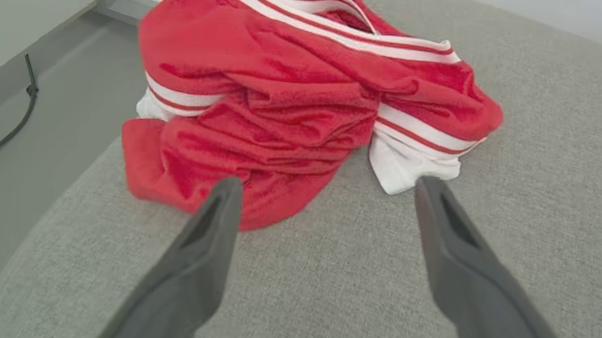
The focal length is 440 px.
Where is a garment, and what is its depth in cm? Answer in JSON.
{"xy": [288, 102], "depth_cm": 23.1}
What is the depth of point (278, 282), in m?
0.232
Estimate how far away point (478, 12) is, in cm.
40.7
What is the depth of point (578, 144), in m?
0.302
